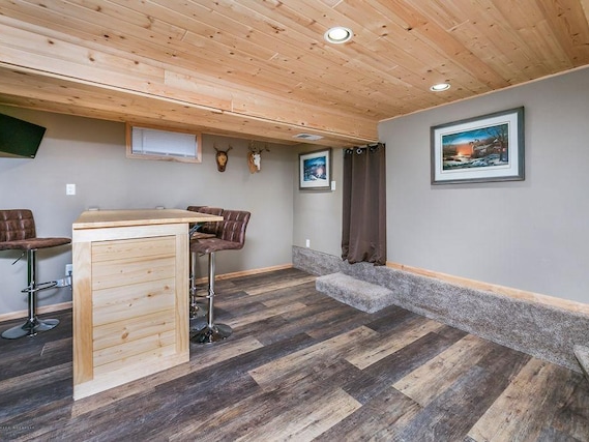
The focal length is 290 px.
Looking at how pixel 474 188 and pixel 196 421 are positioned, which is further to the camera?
pixel 474 188

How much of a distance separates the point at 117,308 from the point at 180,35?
1784 millimetres

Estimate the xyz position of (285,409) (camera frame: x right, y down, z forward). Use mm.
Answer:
(-53, 1132, 1726)

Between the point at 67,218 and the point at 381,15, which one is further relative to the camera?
the point at 67,218

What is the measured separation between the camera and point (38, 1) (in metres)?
1.49

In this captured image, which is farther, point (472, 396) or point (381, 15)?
point (472, 396)

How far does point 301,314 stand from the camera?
3142 mm

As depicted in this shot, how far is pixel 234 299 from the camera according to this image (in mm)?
3564

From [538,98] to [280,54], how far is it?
2.14 metres

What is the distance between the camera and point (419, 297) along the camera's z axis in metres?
3.12

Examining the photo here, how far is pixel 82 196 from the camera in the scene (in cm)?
334

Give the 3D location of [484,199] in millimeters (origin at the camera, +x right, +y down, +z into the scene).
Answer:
(1807, -206, 2649)

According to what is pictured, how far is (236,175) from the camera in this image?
448 cm

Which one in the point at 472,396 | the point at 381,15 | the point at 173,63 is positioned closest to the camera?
the point at 381,15

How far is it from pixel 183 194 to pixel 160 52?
2253mm

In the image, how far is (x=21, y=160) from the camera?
2988 mm

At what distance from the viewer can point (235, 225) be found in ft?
8.65

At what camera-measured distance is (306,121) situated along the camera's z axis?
2954 millimetres

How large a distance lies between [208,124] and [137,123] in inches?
51.3

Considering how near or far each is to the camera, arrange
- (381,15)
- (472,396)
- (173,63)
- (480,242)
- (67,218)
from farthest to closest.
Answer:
(67,218), (480,242), (173,63), (472,396), (381,15)

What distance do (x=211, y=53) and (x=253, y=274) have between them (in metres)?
3.37

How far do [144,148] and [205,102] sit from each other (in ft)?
5.79

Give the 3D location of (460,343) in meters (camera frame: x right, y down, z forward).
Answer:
(1.48, 1.09, 2.50)
